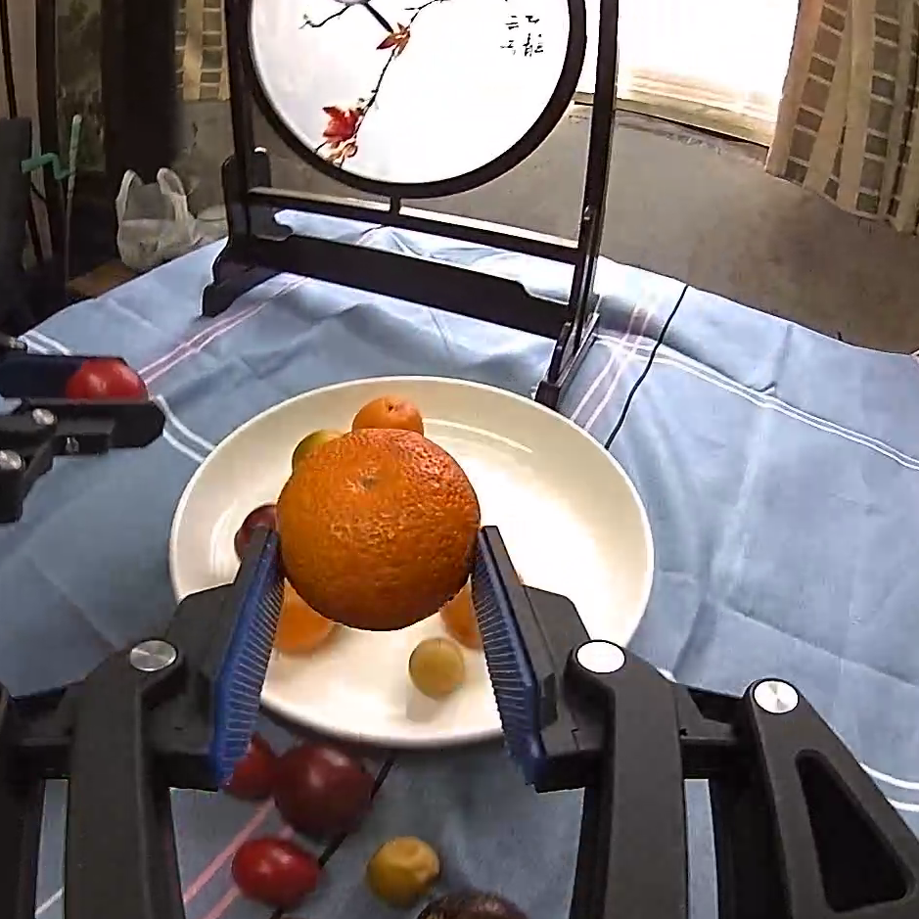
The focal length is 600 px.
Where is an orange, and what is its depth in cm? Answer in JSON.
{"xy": [377, 517], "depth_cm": 11.2}
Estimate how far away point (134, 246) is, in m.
1.293
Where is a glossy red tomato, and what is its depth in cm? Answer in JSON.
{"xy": [100, 380], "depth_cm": 20.6}
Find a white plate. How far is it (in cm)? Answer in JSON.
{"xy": [562, 503], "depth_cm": 34.6}
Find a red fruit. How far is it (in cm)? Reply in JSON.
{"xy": [274, 870], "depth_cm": 16.7}
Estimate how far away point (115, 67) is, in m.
1.322
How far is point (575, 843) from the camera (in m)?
0.188
